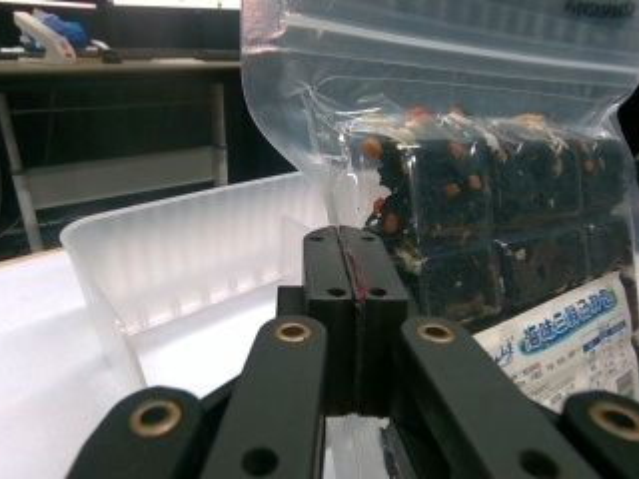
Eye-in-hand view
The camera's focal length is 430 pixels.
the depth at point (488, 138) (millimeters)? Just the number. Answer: 152
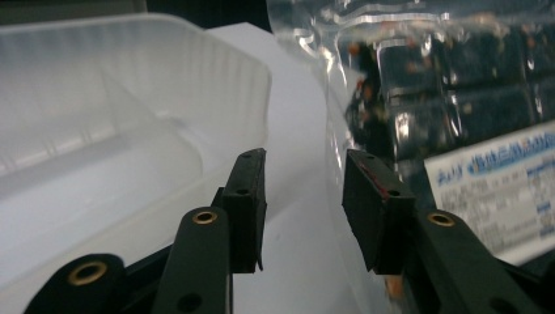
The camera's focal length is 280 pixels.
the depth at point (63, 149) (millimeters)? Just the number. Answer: 222
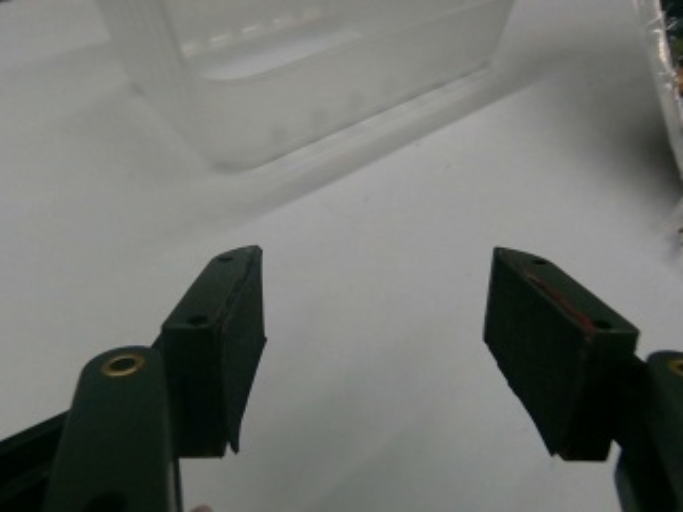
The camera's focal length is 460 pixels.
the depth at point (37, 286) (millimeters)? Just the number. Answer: 178
